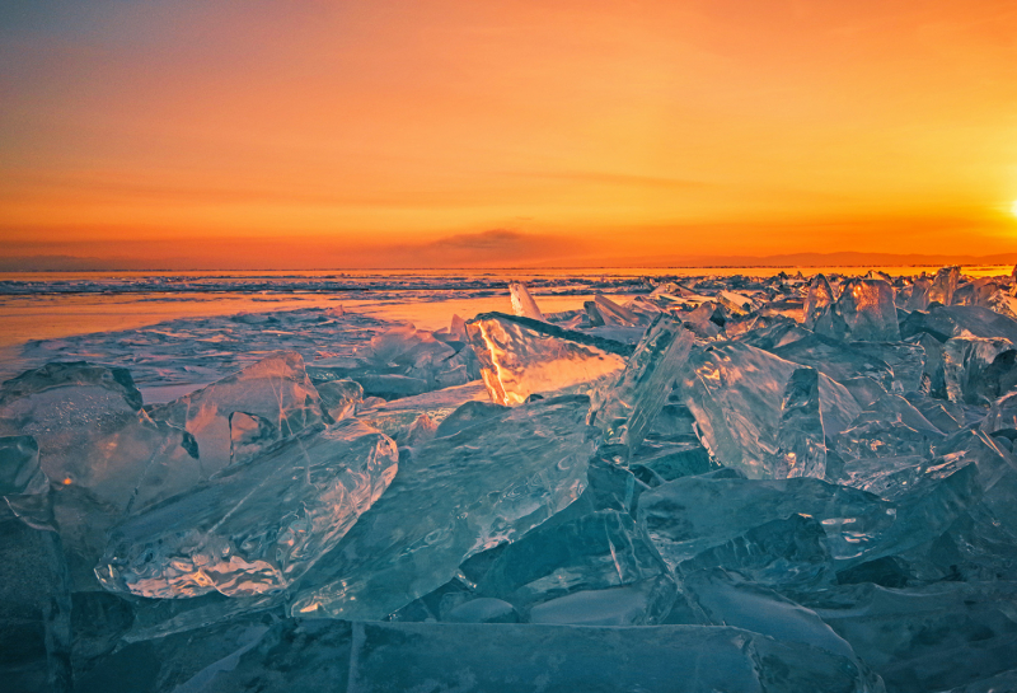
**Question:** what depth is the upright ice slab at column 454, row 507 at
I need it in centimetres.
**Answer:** 109.7

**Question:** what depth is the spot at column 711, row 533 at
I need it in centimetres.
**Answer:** 109.5

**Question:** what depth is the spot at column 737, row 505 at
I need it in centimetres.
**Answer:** 112.8

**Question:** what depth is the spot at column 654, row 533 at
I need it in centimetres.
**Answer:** 110.8

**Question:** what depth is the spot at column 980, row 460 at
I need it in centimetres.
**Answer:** 117.5

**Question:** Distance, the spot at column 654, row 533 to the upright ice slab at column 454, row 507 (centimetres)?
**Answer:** 34.4

